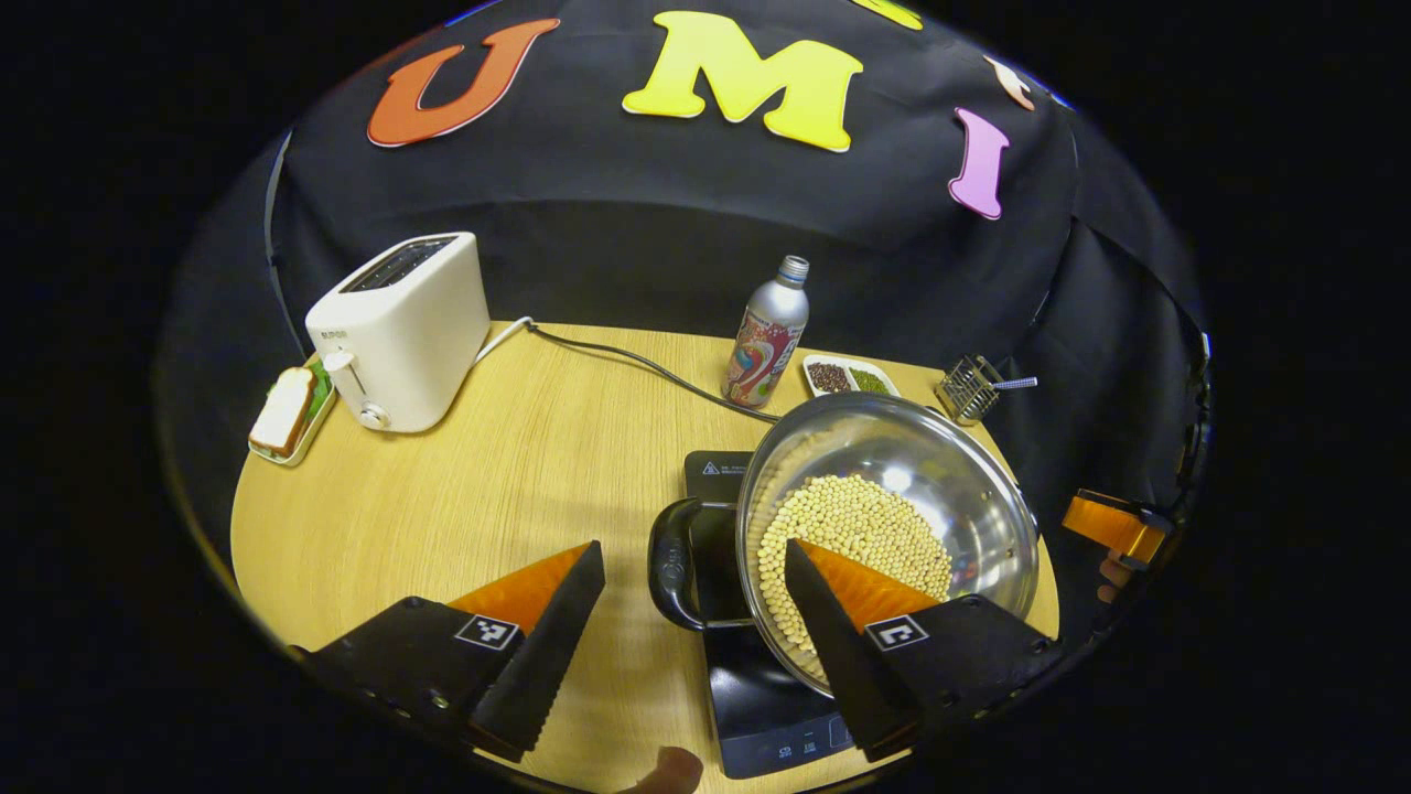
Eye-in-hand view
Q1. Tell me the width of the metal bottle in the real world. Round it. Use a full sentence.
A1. The width of the metal bottle is 6 cm.

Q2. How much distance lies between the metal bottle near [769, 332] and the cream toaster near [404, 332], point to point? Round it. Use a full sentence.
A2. Measured in 3D, the distance from the metal bottle to the cream toaster is 32 cm.

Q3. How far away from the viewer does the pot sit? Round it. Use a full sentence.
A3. The pot appears at a camera distance of 23 cm.

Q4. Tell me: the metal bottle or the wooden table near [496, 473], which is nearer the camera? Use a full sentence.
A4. Between the metal bottle and the wooden table, the one closer to the camera is the wooden table.

